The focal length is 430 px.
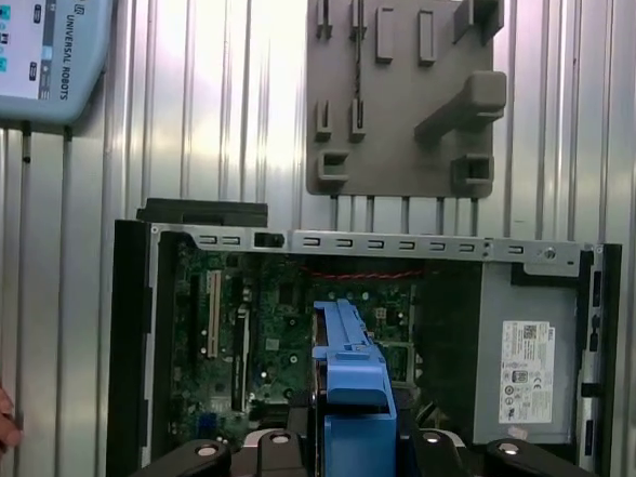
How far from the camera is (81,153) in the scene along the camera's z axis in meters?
0.445

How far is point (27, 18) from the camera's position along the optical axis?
1.339 feet

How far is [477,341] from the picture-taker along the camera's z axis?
32.1cm

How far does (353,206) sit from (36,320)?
352mm

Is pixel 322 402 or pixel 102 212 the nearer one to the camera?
pixel 322 402

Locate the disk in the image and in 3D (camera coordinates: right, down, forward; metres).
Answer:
(350, 355), at (0.012, 0.041, 0.150)

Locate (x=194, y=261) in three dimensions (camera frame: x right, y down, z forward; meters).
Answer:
(-0.125, 0.023, 0.435)

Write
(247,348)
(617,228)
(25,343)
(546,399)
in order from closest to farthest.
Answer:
(546,399), (247,348), (25,343), (617,228)

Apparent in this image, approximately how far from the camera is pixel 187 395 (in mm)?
431

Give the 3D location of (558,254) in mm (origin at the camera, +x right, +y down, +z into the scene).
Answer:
(176, 12, 311)

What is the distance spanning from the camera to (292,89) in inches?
18.35

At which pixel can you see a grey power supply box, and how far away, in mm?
(528, 348), 322 mm

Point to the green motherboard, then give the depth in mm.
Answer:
[278, 338], 444 mm

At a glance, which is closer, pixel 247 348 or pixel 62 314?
pixel 247 348

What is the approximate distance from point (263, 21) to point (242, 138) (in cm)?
13.0

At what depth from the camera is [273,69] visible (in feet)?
1.524

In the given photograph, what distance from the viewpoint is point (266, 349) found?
1.452 ft

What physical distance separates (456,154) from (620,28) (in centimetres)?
25.9

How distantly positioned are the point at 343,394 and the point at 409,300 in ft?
1.119

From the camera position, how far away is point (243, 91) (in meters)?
0.462
